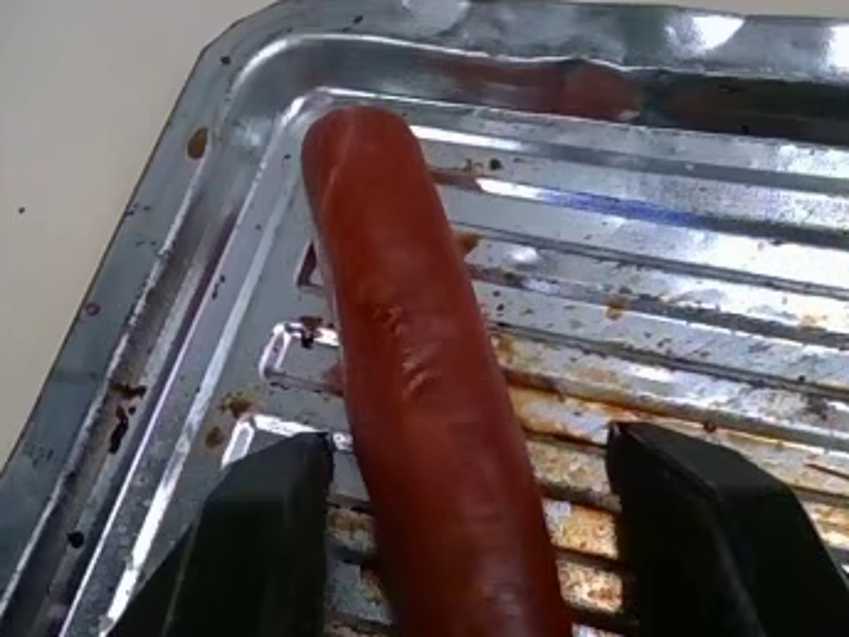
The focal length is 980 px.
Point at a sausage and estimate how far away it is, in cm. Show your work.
Position in the image: (430, 460)
Opposite edges: (380, 563), (545, 530)
Size in the image = √((545 − 380)² + (563 − 530)²) = 168 px
True size ≈ 1.6 cm
Depth = focal length × true size / size in the image = 980 × 1.6 / 168 = 9.3 cm
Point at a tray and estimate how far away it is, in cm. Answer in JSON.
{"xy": [50, 559], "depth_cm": 11.0}
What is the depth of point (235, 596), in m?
0.072
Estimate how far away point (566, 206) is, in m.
0.129
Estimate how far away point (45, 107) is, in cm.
15.2
